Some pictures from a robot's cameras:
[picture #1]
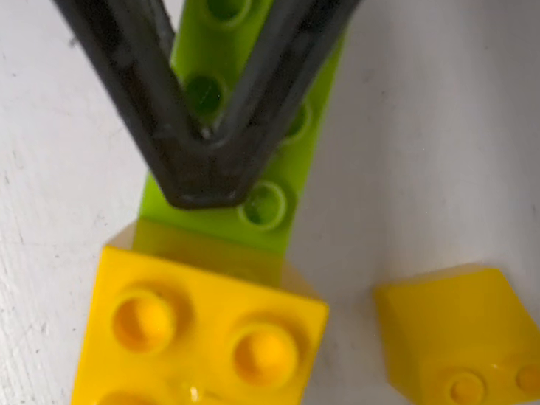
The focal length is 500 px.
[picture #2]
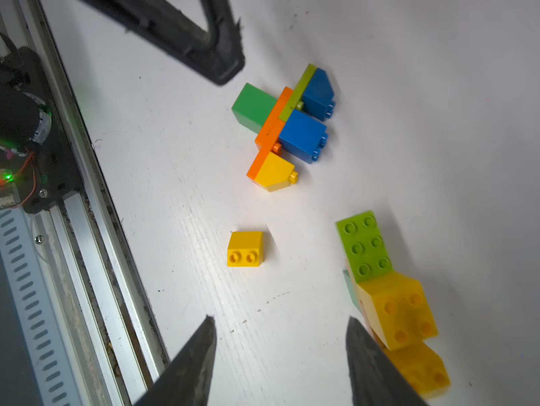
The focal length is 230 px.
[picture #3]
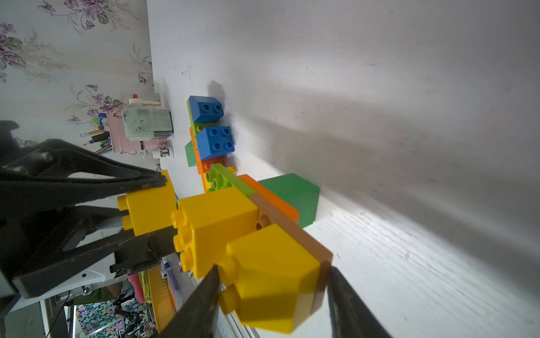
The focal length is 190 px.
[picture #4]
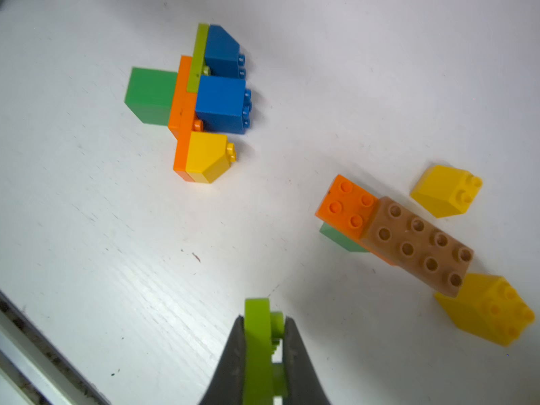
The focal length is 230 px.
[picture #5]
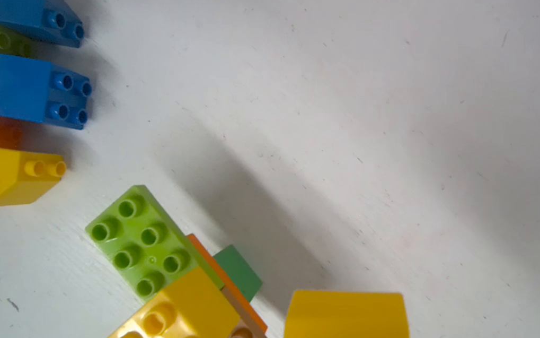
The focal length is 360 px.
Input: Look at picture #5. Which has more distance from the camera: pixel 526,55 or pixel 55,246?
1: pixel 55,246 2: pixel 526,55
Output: 1
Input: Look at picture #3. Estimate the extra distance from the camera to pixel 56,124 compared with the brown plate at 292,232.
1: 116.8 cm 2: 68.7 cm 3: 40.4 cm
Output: 3
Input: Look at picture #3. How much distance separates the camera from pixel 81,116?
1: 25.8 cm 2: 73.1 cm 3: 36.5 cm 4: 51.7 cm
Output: 4
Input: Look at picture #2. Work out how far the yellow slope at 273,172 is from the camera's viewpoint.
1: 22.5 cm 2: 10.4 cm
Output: 1
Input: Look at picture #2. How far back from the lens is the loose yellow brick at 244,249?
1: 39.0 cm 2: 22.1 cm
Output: 2
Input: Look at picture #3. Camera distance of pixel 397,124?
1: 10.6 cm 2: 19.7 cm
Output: 1
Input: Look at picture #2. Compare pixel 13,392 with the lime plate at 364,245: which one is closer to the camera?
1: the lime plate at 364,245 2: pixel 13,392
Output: 1
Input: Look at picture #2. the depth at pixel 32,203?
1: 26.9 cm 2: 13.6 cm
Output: 1
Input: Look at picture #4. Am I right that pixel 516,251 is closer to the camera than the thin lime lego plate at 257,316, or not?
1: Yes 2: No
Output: 2
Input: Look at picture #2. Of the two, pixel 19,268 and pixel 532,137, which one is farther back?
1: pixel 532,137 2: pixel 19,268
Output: 2
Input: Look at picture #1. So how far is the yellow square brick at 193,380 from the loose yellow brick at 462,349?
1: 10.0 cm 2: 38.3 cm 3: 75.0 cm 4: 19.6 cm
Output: 1
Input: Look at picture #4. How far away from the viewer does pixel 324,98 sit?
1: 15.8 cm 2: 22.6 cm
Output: 2
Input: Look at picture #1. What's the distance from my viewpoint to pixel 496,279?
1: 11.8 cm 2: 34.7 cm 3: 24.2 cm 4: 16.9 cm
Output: 4
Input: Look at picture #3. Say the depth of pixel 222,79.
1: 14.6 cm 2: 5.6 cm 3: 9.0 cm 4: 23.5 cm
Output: 4
